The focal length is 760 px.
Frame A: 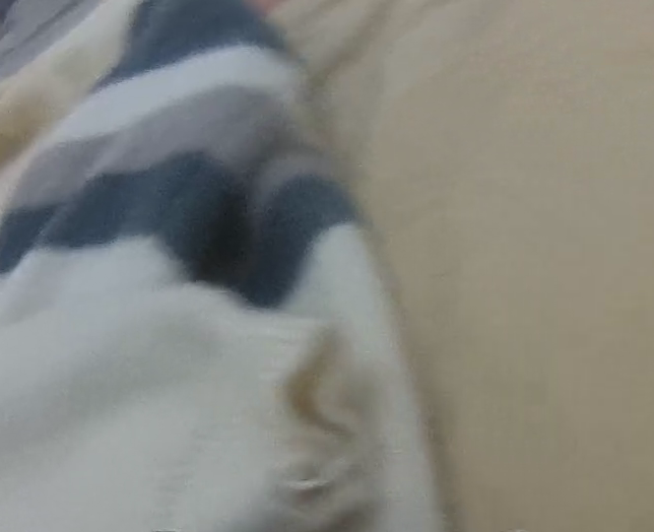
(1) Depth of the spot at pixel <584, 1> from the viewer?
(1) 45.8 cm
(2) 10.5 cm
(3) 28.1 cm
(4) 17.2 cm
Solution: (3) 28.1 cm
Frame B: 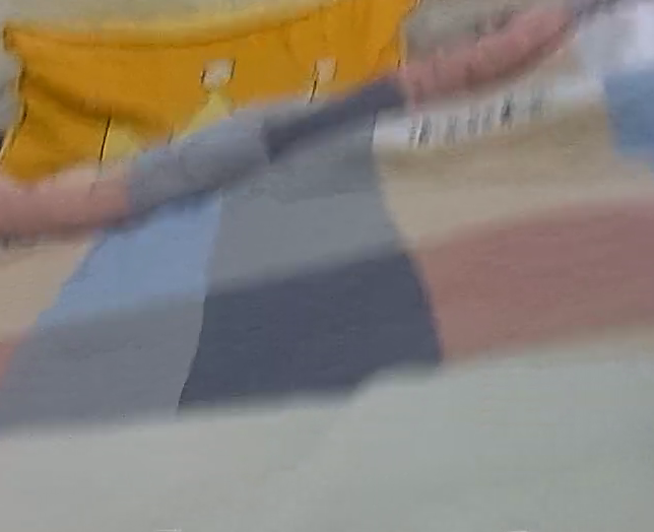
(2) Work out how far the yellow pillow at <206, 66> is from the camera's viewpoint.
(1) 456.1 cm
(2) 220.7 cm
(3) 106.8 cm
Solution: (3) 106.8 cm
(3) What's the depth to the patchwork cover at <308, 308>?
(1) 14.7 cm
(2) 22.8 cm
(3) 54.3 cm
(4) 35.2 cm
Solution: (3) 54.3 cm
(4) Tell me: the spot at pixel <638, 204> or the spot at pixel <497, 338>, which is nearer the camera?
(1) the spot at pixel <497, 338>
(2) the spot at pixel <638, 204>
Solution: (1) the spot at pixel <497, 338>
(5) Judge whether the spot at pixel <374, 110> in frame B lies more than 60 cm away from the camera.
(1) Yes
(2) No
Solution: (1) Yes
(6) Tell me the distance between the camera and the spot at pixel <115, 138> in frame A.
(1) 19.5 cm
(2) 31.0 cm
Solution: (2) 31.0 cm
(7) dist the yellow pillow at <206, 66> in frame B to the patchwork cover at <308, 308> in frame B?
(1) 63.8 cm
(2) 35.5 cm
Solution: (1) 63.8 cm
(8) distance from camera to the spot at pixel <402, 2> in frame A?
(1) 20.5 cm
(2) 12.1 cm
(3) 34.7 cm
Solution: (3) 34.7 cm
